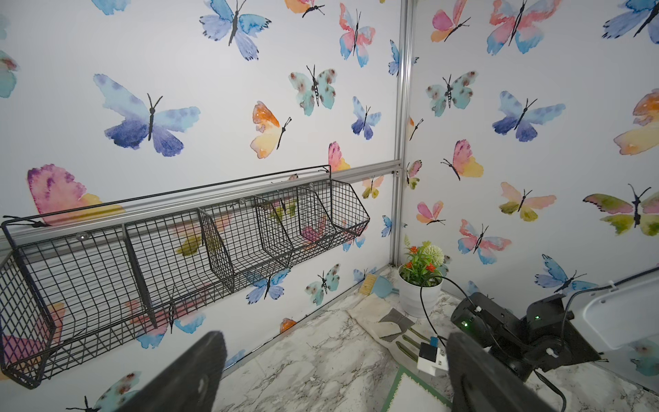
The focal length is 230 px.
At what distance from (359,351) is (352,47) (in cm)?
76.4

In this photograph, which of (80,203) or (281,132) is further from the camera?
(281,132)

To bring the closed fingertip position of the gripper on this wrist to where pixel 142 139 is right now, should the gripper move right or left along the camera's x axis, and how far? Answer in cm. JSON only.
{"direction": "left", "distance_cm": 31.2}

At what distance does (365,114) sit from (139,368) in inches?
31.57

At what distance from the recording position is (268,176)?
0.547 meters

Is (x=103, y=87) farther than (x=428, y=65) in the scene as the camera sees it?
No

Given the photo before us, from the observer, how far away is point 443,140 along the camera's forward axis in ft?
2.493

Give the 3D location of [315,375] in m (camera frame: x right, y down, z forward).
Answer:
(-0.040, 0.366, 0.546)

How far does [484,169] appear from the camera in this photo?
691 mm

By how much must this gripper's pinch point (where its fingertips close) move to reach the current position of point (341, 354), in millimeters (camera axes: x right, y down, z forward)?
(23, 297, 497)

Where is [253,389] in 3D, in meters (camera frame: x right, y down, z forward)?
(-0.177, 0.377, 0.518)

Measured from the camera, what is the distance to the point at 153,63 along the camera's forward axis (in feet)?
1.204

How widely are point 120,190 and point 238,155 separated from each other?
20.0 cm

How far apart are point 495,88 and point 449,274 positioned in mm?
583

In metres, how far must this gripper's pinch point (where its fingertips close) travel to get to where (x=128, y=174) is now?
0.448

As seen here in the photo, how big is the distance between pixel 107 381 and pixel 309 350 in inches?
15.79

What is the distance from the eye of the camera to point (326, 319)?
0.702 metres

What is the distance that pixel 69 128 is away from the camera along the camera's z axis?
0.325 m

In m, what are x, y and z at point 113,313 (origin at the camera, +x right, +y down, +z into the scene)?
(-0.376, 0.166, 0.394)

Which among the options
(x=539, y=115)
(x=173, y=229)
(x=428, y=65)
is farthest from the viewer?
(x=428, y=65)

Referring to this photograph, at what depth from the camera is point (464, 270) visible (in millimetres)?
808

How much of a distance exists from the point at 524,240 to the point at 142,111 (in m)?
0.930

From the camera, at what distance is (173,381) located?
6.7cm

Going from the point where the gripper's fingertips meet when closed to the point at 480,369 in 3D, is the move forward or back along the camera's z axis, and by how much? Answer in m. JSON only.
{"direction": "back", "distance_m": 0.023}

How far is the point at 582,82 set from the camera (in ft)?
1.685

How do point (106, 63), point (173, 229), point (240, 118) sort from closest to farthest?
point (106, 63)
point (173, 229)
point (240, 118)
